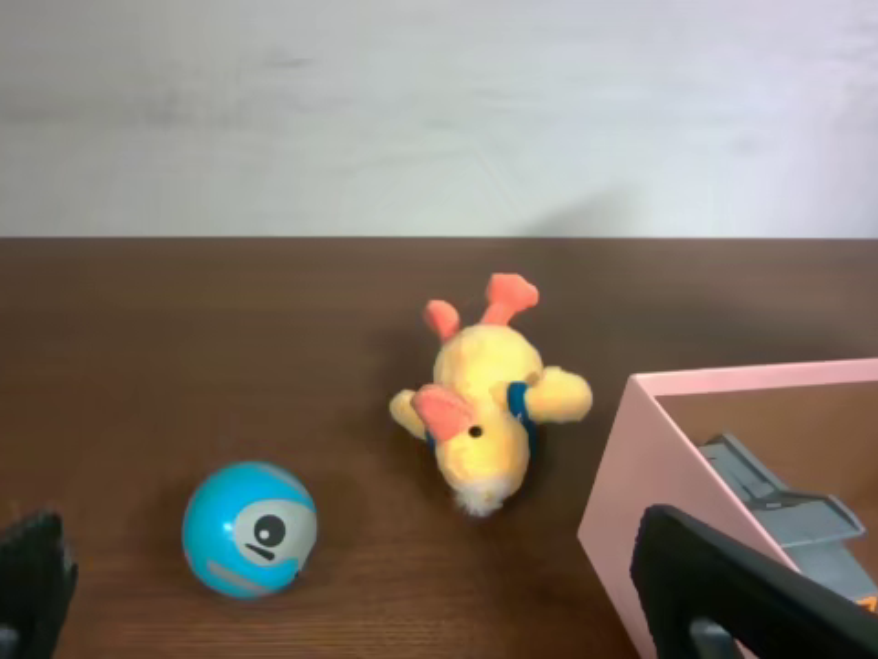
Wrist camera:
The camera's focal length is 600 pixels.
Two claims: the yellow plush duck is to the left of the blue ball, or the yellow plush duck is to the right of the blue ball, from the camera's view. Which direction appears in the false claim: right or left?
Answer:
left
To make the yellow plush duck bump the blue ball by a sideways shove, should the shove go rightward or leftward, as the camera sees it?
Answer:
leftward
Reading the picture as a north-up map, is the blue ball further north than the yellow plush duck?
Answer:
no
